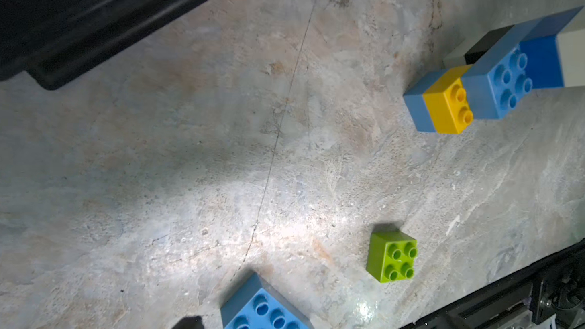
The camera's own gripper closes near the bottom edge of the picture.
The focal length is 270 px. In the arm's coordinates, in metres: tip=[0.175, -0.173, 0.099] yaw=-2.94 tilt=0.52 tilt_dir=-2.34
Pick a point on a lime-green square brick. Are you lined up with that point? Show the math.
Lime-green square brick: at (392, 245)
Going straight down, the gripper lands at: (258, 232)
Offset right in the picture ≈ 0.096 m
Offset up in the picture ≈ -0.020 m
Picture right, in the arm's axes = (cos(yaw), sin(yaw)) = (cos(-2.94), sin(-2.94)) = (-0.980, -0.200)
Picture up, in the arm's axes = (-sin(yaw), cos(yaw)) = (0.200, -0.980)
Move = offset right * picture right + offset up * picture up = 0.096 * (-0.980, -0.200) + (-0.020) * (0.200, -0.980) = (-0.098, 0.000) m
Target = tip + move = (0.175, -0.173) + (-0.098, 0.000) = (0.077, -0.173) m
Distance to move = sqrt((-0.098)^2 + 0.000^2) = 0.098 m
Lined up (within 0.02 m)? 0.098 >= 0.02, so no
